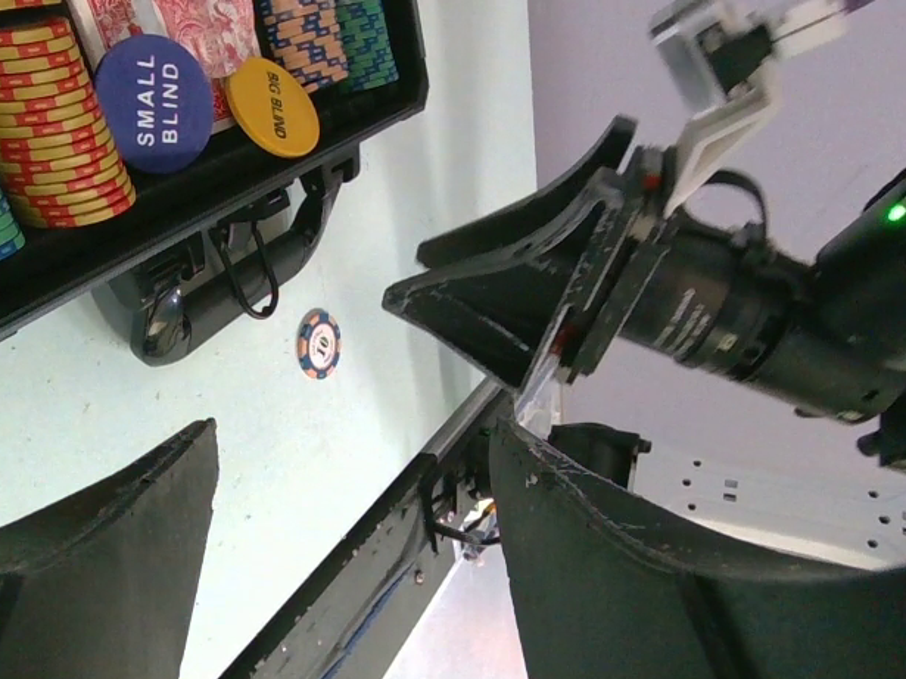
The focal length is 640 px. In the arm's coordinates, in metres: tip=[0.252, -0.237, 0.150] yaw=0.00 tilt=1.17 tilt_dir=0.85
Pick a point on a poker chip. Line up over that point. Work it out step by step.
Poker chip: pixel (317, 345)
Spot straight below the gripper: (14, 387)
Error right in the picture ≈ 0.186 m
Error up in the picture ≈ 0.001 m
Picture right, in the arm's axes = (cos(yaw), sin(yaw)) = (cos(0.00), sin(0.00)) = (1.000, 0.000)
Picture up, in the arm's axes = (-sin(yaw), cos(yaw)) = (0.000, 1.000)
Move = error right × picture right + error up × picture up = 0.186 × (1.000, 0.000) + 0.001 × (0.000, 1.000) = (0.186, 0.001) m
Target = tip + move = (0.252, -0.237) + (0.186, 0.001) = (0.438, -0.236) m
Length of the move = √(0.186² + 0.001²) = 0.186 m
Lined up before moving (within 0.02 m)? 0.186 ≥ 0.02, so no
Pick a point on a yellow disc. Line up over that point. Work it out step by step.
Yellow disc: pixel (270, 103)
Spot straight below the gripper: (14, 387)
Error right in the picture ≈ 0.095 m
Error up in the picture ≈ 0.115 m
Picture right, in the arm's axes = (cos(yaw), sin(yaw)) = (cos(0.00), sin(0.00)) = (1.000, 0.000)
Picture up, in the arm's axes = (-sin(yaw), cos(yaw)) = (0.000, 1.000)
Move = error right × picture right + error up × picture up = 0.095 × (1.000, 0.000) + 0.115 × (0.000, 1.000) = (0.095, 0.115) m
Target = tip + move = (0.252, -0.237) + (0.095, 0.115) = (0.347, -0.122) m
Length of the move = √(0.095² + 0.115²) = 0.149 m
Lined up before moving (within 0.02 m)? 0.149 ≥ 0.02, so no
